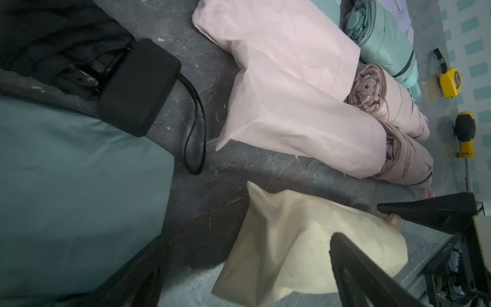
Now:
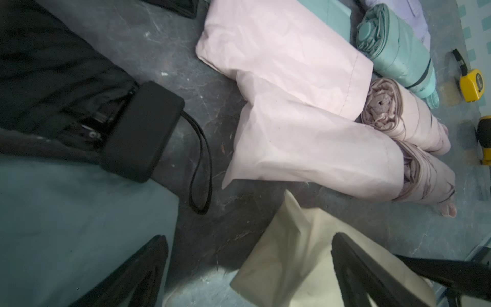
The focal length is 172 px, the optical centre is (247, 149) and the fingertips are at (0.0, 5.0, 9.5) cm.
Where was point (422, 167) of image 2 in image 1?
[403, 146]
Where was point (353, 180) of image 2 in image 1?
[339, 150]
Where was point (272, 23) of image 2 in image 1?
[266, 1]
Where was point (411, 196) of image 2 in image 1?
[392, 172]
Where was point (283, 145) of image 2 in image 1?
[274, 108]
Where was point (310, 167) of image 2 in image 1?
[299, 131]
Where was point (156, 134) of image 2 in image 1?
[153, 89]
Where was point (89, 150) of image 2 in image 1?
[86, 99]
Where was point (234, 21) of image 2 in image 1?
out of view
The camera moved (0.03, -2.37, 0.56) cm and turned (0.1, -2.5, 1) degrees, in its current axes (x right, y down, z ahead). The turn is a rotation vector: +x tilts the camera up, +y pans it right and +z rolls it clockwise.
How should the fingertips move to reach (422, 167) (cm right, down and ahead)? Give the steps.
Same point in image 1: (403, 146)
Lens distortion: small
With the camera's turn undone = (403, 146) rotated by (-0.1, 2.5, -1) degrees = (417, 143)
Shift in y = 143 - 167 = -24 px
Pixels from centre = 143 - 149 = -6 px
Depth = (focal length * move down - pixels from centre * move ahead) / shift = (172 * (-2.37) - (-6) * 0.56) / (-24) = (-407.64 - (-3.36)) / (-24) = -404.28 / (-24) = 16.8 cm
Right of the camera = (x - centre x) * depth / focal length = (422 - 247) * 16.8 / 172 = 17.1 cm
Down from the camera = (y - centre y) * depth / focal length = (167 - 149) * 16.8 / 172 = 1.8 cm
From the fingertips = (right, down, depth) - fingertips = (17.1, 1.8, 16.8) - (0.0, 5.0, 9.5) = (17.1, -3.2, 7.3) cm
Between the fingers? no
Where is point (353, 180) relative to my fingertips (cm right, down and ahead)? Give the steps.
Same point in image 1: (339, 150)
Lens distortion: small
With the camera's turn undone = (339, 150) rotated by (-0.1, 2.5, -1) degrees = (349, 149)
Shift in y = 149 - 180 = -31 px
Pixels from centre = 149 - 149 = 0 px
Depth = (focal length * move down - pixels from centre * move ahead) / shift = (172 * (-2.37) - 0 * 0.56) / (-31) = (-407.64 - 0) / (-31) = -407.64 / (-31) = 13.1 cm
Right of the camera = (x - centre x) * depth / focal length = (353 - 247) * 13.1 / 172 = 8.1 cm
Down from the camera = (y - centre y) * depth / focal length = (180 - 149) * 13.1 / 172 = 2.4 cm
From the fingertips = (right, down, depth) - fingertips = (8.1, 2.4, 13.1) - (0.0, 5.0, 9.5) = (8.1, -2.6, 3.6) cm
Between the fingers? no
